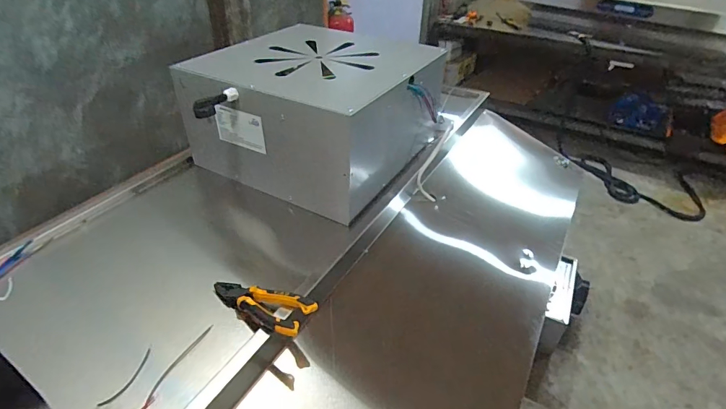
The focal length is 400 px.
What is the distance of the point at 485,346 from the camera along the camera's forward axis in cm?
70.1

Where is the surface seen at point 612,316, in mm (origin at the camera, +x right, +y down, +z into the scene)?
(1142, 511, 1848)

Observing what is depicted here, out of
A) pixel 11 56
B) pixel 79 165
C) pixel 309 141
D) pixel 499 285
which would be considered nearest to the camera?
pixel 309 141

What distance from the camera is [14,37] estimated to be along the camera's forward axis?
942 mm

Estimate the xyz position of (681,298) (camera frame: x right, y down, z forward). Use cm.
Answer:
(151.5, 44.5, 191.8)

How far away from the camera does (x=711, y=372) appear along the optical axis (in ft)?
5.26

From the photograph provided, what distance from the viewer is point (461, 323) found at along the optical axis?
2.363 feet

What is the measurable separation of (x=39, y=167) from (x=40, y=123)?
4.87 inches

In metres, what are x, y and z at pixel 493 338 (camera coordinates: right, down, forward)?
(0.231, 0.237, 0.714)

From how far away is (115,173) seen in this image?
4.277ft

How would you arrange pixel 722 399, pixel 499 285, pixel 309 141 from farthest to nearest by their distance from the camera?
pixel 722 399 → pixel 499 285 → pixel 309 141

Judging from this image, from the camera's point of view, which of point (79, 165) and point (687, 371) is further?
point (687, 371)

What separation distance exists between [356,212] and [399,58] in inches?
13.16

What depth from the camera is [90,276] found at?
77.3cm

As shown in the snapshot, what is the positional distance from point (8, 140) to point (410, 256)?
104.3 cm

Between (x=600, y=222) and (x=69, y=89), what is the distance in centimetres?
243.4

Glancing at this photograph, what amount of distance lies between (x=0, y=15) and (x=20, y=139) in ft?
0.96

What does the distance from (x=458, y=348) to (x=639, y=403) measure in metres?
1.34

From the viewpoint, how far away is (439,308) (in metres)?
0.72

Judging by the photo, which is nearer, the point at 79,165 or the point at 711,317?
the point at 79,165

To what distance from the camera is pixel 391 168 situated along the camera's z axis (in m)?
0.83

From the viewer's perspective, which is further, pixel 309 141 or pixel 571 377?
pixel 571 377

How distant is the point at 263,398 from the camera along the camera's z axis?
21.43 inches
